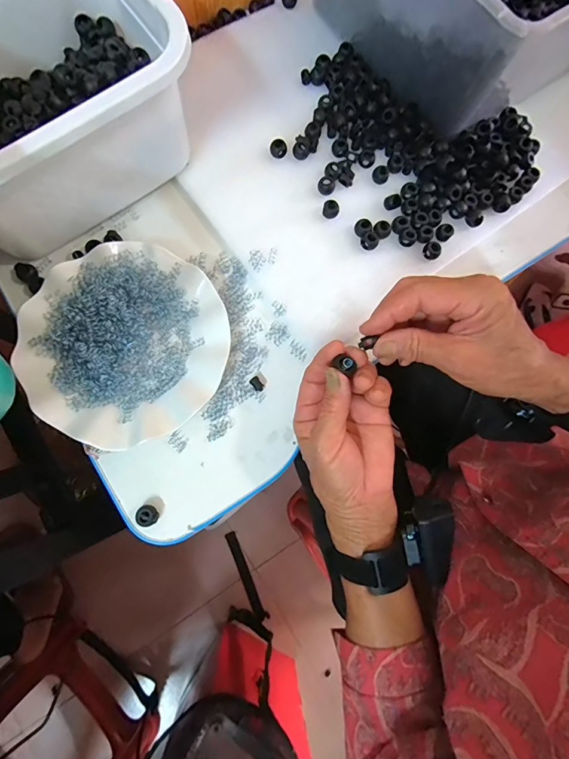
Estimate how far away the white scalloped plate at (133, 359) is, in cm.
34.4
